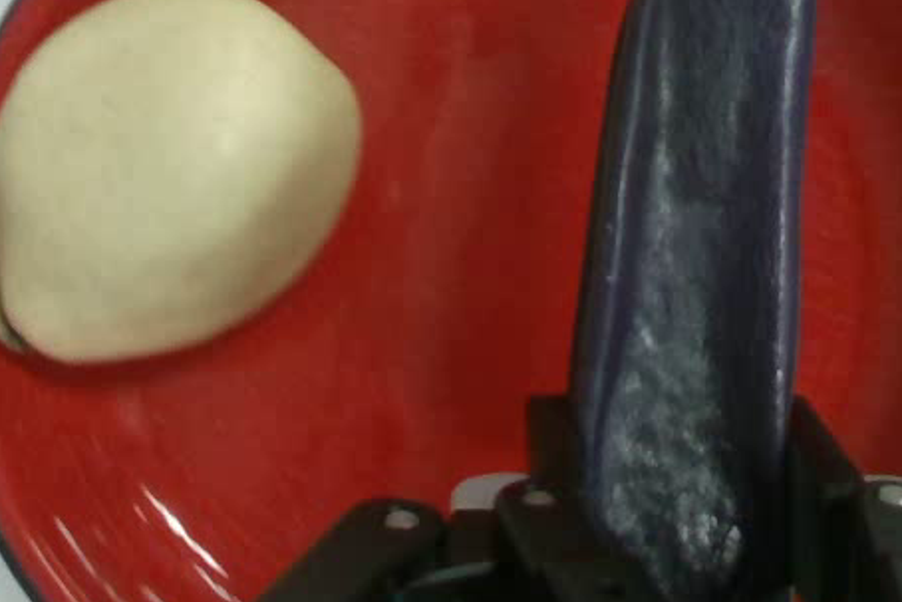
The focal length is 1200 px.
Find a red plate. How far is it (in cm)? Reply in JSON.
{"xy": [467, 424], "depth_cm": 29.0}
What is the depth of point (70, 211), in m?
0.244
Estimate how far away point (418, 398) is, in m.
0.292
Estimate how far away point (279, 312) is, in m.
0.298
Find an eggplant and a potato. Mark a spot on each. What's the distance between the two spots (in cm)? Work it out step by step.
Eggplant: at (706, 265), depth: about 17.3 cm
Potato: at (159, 175), depth: about 24.1 cm
Difference in the image plane: about 9.7 cm
Depth difference = 24.1 - 17.3 = 6.8 cm
Distance = sqrt(difference in the image plane^2 + depth difference^2) = sqrt(9.7^2 + 6.8^2) = 11.8 cm
